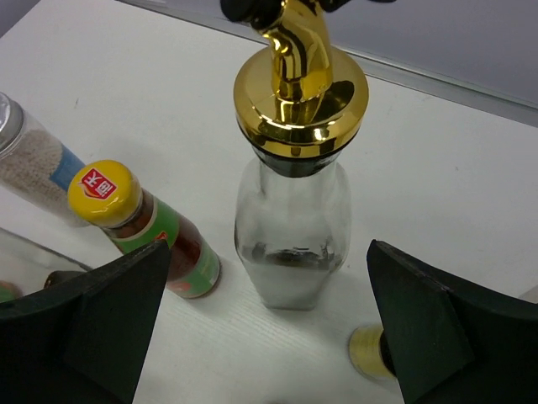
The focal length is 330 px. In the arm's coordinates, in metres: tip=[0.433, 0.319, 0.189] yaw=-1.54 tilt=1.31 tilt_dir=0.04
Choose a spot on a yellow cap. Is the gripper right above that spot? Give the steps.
Yellow cap: pixel (105, 191)
Spot straight below the gripper: (266, 250)
Error right in the picture ≈ -0.076 m
Error up in the picture ≈ 0.026 m
Picture right, in the arm's axes = (cos(yaw), sin(yaw)) = (cos(-1.54), sin(-1.54)) = (0.031, -1.000)
Picture up, in the arm's axes = (-sin(yaw), cos(yaw)) = (1.000, 0.031)
Move = error right × picture right + error up × picture up = -0.076 × (0.031, -1.000) + 0.026 × (1.000, 0.031) = (0.024, 0.077) m
New position = tip + move = (0.433, 0.319) + (0.024, 0.077) = (0.457, 0.396) m
Length of the move = √(0.024² + 0.077²) = 0.081 m
Lined up (within 0.02 m)? 0.081 ≥ 0.02, so no
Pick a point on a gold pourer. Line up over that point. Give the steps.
Gold pourer: pixel (301, 92)
Spot straight below the gripper: (266, 250)
Error right in the picture ≈ 0.014 m
Error up in the picture ≈ 0.014 m
Picture right, in the arm's axes = (cos(yaw), sin(yaw)) = (cos(-1.54), sin(-1.54)) = (0.031, -1.000)
Picture up, in the arm's axes = (-sin(yaw), cos(yaw)) = (1.000, 0.031)
Move = error right × picture right + error up × picture up = 0.014 × (0.031, -1.000) + 0.014 × (1.000, 0.031) = (0.014, -0.014) m
New position = tip + move = (0.433, 0.319) + (0.014, -0.014) = (0.447, 0.305) m
Length of the move = √(0.014² + (-0.014)²) = 0.01980 m
Lined up before moving (within 0.02 m)? 0.01980 < 0.02, so yes
